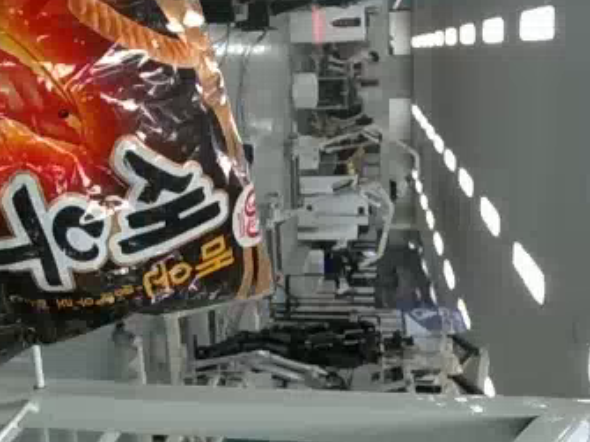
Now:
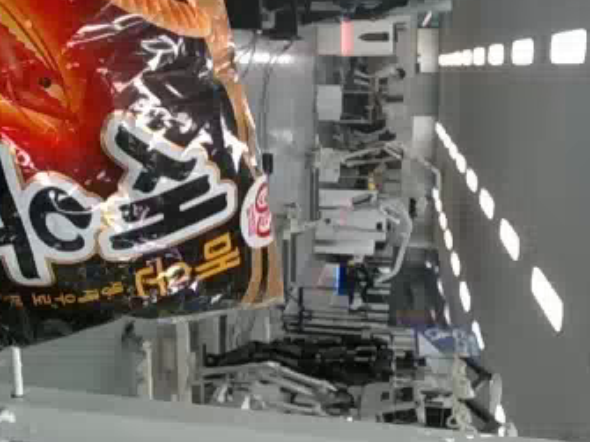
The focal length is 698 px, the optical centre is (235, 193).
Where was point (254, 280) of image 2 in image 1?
[247, 276]
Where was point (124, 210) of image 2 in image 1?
[130, 219]
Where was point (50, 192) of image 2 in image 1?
[69, 211]
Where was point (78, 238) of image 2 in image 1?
[93, 247]
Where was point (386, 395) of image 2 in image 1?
[376, 376]
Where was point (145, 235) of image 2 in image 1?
[150, 240]
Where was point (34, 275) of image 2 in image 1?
[57, 283]
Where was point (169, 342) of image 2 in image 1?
[160, 337]
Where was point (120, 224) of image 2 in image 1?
[127, 231]
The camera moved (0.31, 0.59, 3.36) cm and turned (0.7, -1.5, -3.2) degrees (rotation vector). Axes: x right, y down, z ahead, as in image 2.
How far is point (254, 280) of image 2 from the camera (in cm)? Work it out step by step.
Same point in image 1: (247, 276)
Lens distortion: small
Corrected for the turn = (247, 276) rotated by (-0.7, 1.5, 3.2) degrees = (260, 286)
Parallax in x = 260 - 254 = 6 px, too small to triangulate
Depth ≈ 23.7 cm
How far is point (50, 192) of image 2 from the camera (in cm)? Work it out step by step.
Same point in image 1: (69, 211)
Lens distortion: small
Corrected for the turn = (69, 211) rotated by (-0.7, 1.5, 3.2) degrees = (87, 211)
Parallax in x = 87 - 50 = 37 px
Pixels from centre = 87 - 235 = -148 px
Depth = (focal length * move right - pixels from centre * move ahead) / parallax = (698 * 0.31 - (-148) * 3.36) / 37 = (216.38 - (-497.28)) / 37 = 713.66 / 37 = 19.3 cm
